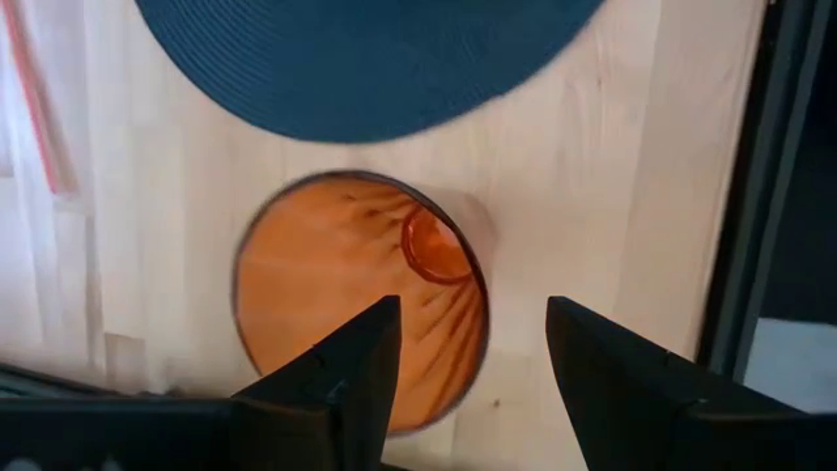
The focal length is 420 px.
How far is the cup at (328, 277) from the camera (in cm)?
31.7
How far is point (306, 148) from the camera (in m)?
0.30
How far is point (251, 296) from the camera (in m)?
0.33
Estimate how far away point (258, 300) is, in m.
0.33
